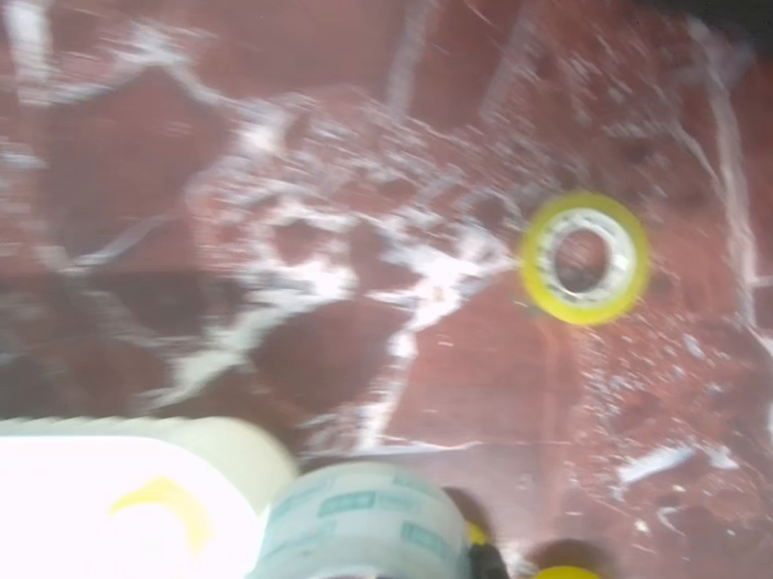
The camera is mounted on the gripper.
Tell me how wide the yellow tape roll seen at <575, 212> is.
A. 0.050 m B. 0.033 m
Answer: A
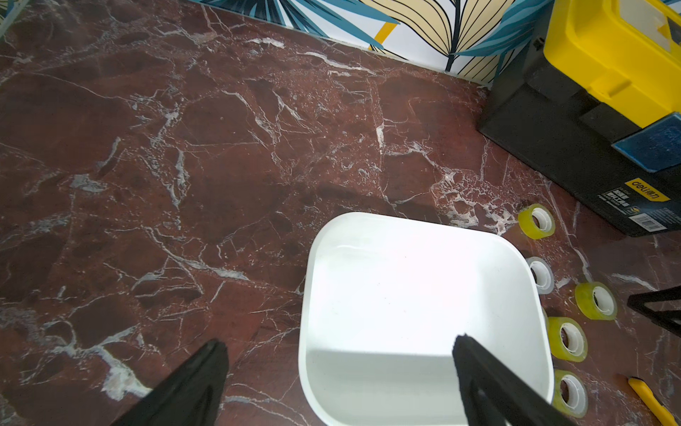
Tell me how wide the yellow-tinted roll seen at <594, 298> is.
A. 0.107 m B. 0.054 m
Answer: B
